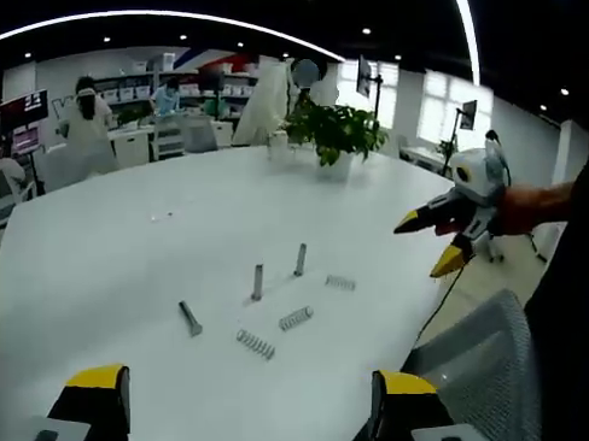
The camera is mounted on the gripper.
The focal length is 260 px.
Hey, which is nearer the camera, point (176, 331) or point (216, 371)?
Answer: point (216, 371)
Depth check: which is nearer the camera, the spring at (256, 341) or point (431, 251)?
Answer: spring at (256, 341)
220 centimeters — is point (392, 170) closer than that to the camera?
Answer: yes
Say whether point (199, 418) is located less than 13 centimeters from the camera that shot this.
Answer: no
